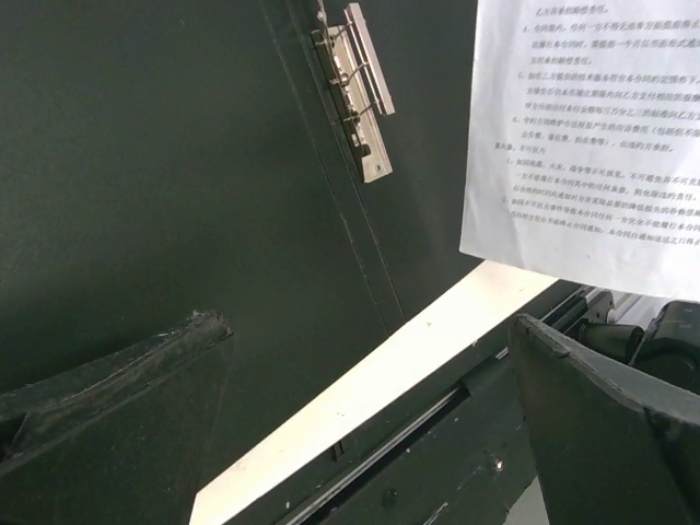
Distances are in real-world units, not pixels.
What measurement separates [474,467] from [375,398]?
0.136 meters

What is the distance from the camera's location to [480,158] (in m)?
0.274

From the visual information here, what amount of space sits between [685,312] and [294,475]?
380 mm

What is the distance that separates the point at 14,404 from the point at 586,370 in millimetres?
103

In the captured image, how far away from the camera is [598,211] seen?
25.6 centimetres

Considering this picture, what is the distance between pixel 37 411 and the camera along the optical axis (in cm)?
7.4

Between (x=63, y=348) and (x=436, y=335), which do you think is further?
(x=436, y=335)

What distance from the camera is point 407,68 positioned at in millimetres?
350

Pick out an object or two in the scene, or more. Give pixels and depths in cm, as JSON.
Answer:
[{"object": "sheet", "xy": [645, 165], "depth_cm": 24.1}]

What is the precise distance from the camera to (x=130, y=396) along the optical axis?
0.312 feet

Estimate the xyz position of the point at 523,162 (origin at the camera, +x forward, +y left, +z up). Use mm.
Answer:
(262, -99, 57)

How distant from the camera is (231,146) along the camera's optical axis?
0.262 metres

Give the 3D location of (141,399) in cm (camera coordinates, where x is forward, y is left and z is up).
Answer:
(9.9, 4.3, -2.8)

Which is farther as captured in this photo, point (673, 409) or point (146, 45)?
point (146, 45)

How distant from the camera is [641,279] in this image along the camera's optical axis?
0.853 ft

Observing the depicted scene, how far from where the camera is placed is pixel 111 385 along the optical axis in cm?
9.0

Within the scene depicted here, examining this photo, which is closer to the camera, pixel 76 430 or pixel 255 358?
pixel 76 430

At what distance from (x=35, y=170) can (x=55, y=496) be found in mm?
174
